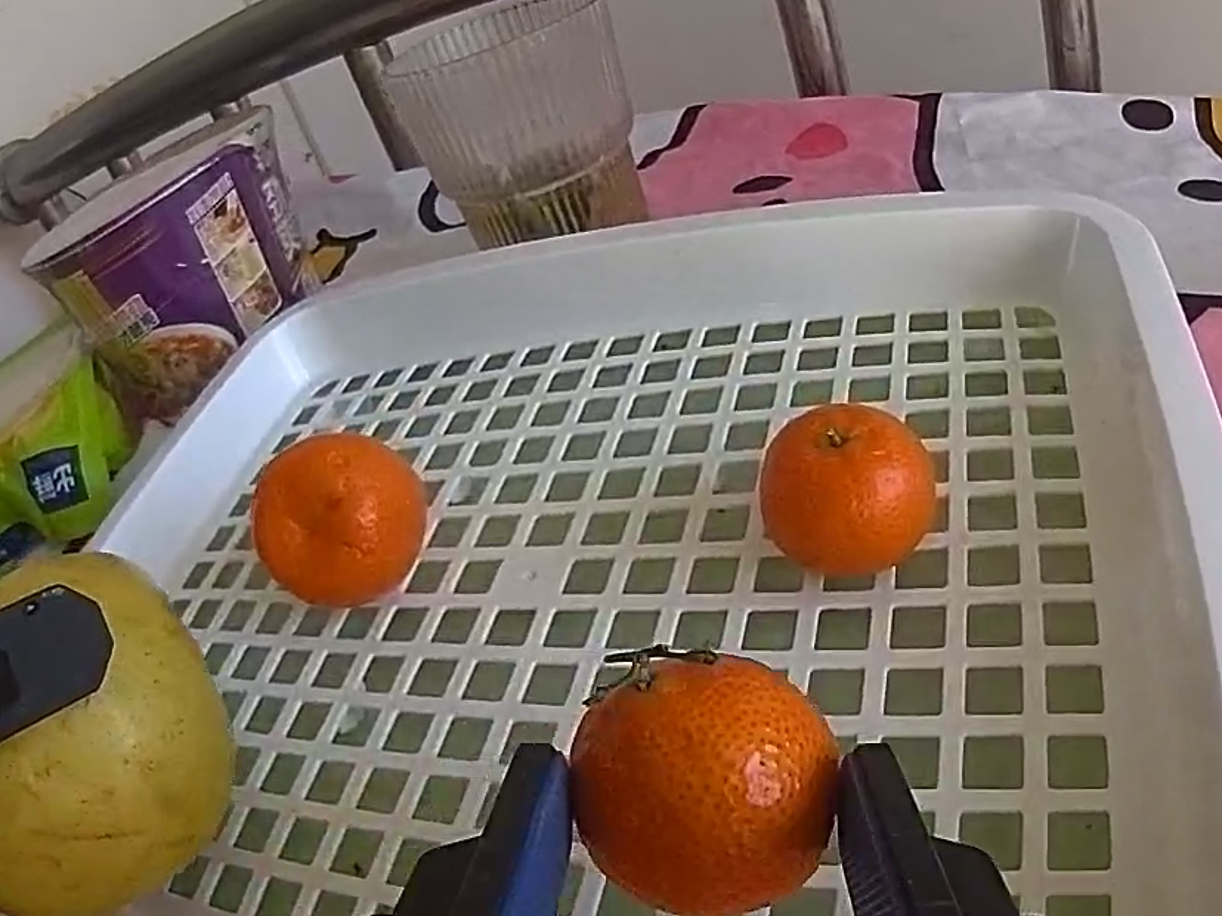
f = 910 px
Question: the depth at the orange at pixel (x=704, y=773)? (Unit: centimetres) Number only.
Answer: 11.0

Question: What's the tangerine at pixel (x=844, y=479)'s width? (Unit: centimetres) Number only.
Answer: 3.6

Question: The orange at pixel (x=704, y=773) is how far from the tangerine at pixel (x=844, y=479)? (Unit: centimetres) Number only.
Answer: 8.3

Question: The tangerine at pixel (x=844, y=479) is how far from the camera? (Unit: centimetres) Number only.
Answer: 17.6

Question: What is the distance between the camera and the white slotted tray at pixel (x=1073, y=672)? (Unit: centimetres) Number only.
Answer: 16.2

